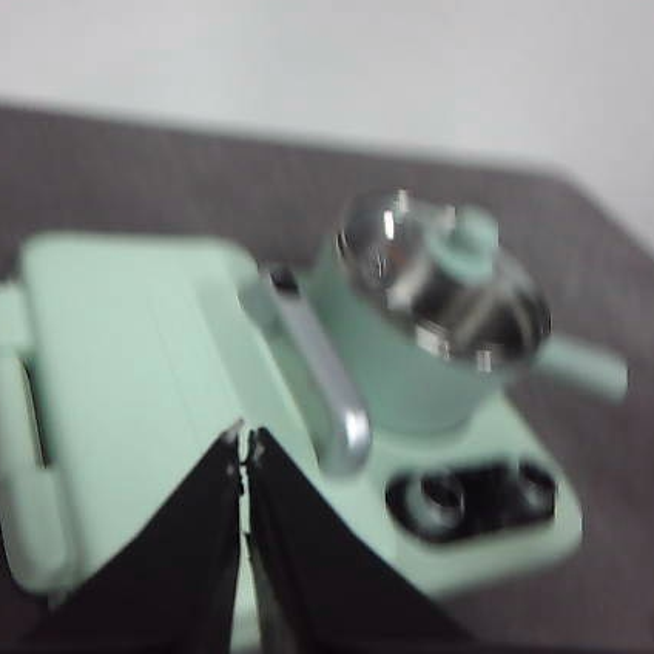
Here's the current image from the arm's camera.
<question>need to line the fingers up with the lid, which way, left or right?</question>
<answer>right</answer>
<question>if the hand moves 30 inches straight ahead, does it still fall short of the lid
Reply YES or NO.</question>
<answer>NO</answer>
